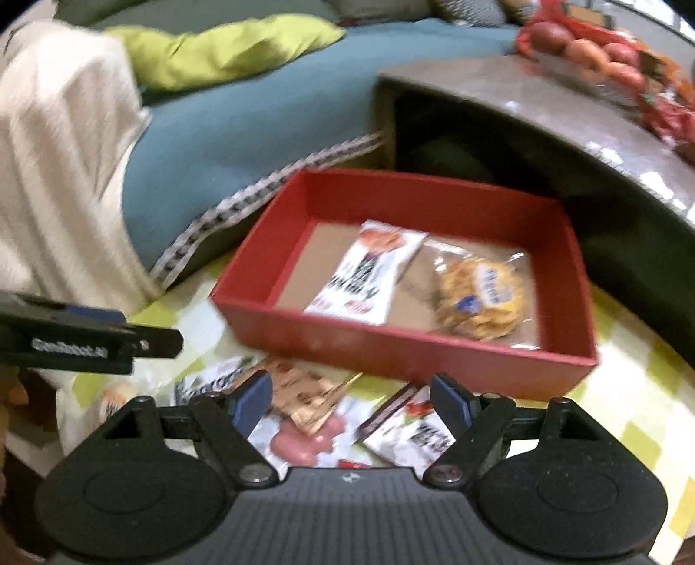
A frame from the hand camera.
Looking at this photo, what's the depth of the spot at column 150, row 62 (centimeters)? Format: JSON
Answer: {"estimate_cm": 29.5}
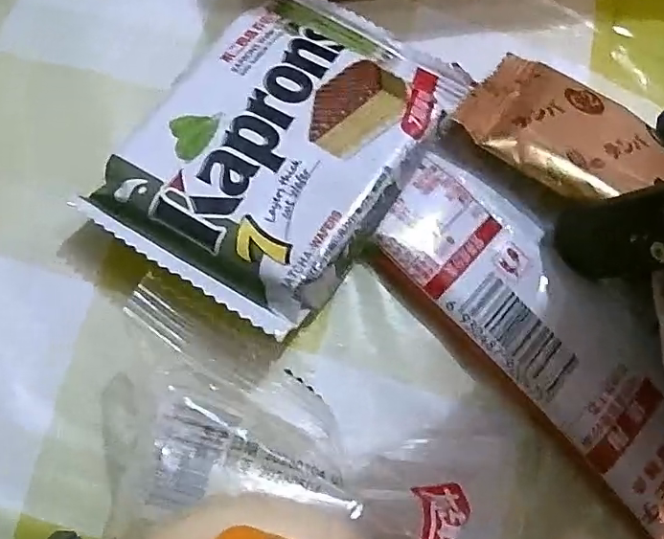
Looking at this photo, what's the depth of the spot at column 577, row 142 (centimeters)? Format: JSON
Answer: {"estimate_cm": 17.1}
